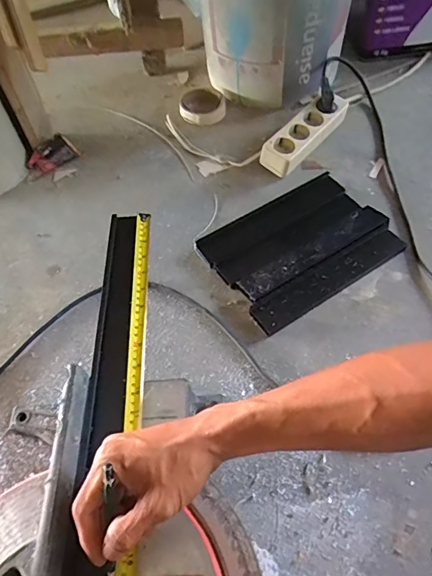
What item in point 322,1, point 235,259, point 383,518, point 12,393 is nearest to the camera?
point 383,518

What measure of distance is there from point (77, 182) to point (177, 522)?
59.1 centimetres

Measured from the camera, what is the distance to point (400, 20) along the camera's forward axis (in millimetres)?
870

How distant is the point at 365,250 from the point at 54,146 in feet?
1.91

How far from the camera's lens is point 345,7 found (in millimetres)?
785

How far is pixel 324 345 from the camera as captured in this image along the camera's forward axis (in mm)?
580

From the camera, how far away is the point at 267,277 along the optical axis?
627 mm

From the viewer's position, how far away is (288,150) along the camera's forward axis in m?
0.76

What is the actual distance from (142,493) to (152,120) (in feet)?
2.36

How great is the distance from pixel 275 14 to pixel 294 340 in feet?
1.77

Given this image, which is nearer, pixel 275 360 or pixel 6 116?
pixel 275 360

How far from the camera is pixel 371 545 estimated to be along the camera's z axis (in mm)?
450

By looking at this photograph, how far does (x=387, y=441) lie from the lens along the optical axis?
346 millimetres

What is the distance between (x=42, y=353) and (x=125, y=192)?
12.24 inches

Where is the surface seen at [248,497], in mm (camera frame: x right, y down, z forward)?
(35, 226, 481)

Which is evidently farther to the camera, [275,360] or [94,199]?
[94,199]

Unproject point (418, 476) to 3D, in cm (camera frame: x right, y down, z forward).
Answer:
(21.9, 20.4, 48.1)

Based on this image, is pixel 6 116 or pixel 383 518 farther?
pixel 6 116

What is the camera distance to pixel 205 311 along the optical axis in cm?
62.0

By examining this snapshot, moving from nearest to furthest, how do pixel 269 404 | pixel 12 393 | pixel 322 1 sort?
pixel 269 404 < pixel 12 393 < pixel 322 1

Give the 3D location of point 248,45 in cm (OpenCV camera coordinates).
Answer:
(5.7, -42.8, 78.5)

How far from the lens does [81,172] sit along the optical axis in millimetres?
801

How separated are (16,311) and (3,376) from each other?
101 millimetres
